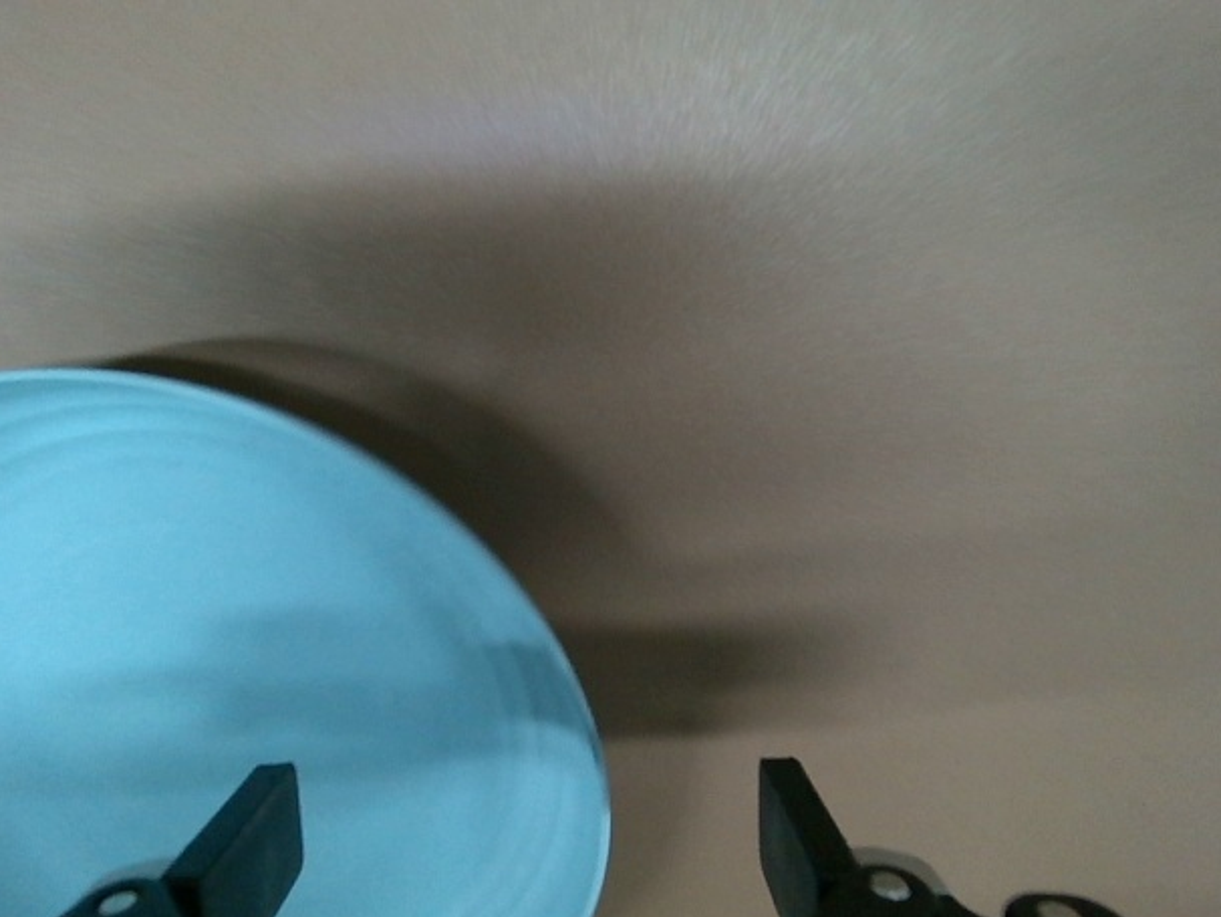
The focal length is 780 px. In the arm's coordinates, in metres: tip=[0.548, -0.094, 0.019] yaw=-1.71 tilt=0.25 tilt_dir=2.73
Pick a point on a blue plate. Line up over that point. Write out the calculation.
Blue plate: at (190, 593)
Where the gripper would land: (544, 698)
Offset right in the picture ≈ -0.084 m
Offset up in the picture ≈ 0.026 m
Picture right, in the arm's axes = (cos(yaw), sin(yaw)) = (cos(-1.71), sin(-1.71)) = (-0.139, -0.990)
Picture up, in the arm's axes = (-sin(yaw), cos(yaw)) = (0.990, -0.139)
Move = offset right · picture right + offset up · picture up = -0.084 · (-0.139, -0.990) + 0.026 · (0.990, -0.139) = (0.037, 0.080) m
Target = tip + move = (0.548, -0.094) + (0.037, 0.080) = (0.585, -0.014) m
Distance to move = √(0.037² + 0.080²) = 0.088 m
Lined up already (within 0.02 m)? 0.088 ≥ 0.02, so no
